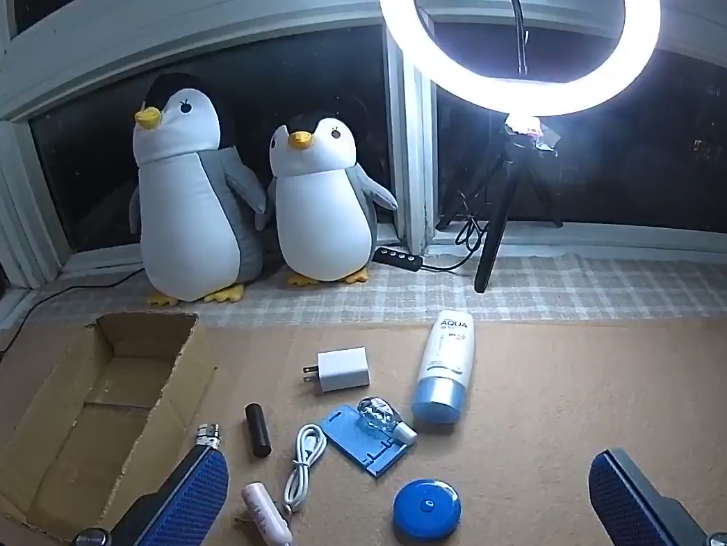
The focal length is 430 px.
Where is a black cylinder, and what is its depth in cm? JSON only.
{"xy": [256, 418], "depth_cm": 36.3}
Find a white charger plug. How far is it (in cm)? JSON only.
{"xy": [336, 371], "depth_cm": 39.5}
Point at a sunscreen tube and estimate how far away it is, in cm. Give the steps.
Pixel: (448, 355)
Edge pixels: (421, 362), (470, 372)
Apparent size = √((470 - 421)² + (372 - 362)²) = 50 px
Real size ≈ 4.6 cm
Depth = focal length × real size / apparent size = 430 × 4.6 / 50 = 39.6 cm
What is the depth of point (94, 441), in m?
0.346
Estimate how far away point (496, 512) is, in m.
0.301
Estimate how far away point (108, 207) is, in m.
0.602
